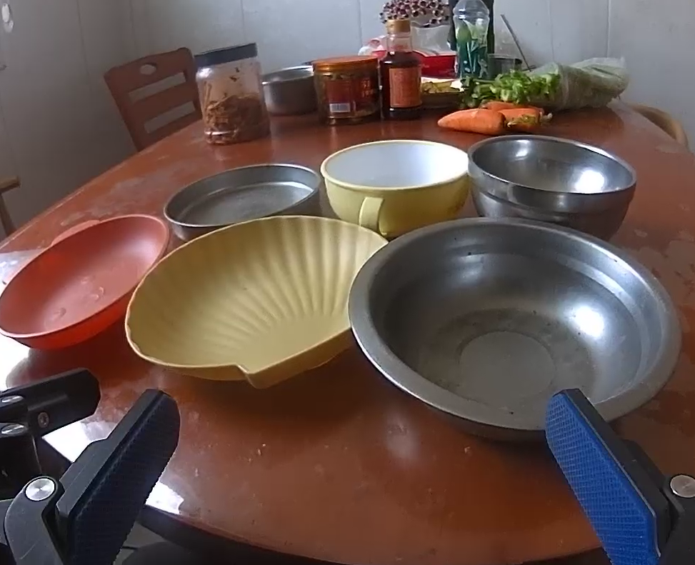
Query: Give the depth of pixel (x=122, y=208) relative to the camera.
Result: I'd estimate 430 mm.
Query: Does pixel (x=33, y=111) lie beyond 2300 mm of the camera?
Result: no
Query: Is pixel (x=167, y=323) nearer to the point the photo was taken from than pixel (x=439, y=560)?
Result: no
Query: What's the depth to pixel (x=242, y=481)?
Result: Its depth is about 162 mm.
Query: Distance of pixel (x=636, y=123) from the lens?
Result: The camera is 594 mm from pixel (x=636, y=123).
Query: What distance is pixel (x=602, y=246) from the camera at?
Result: It's 204 mm away.
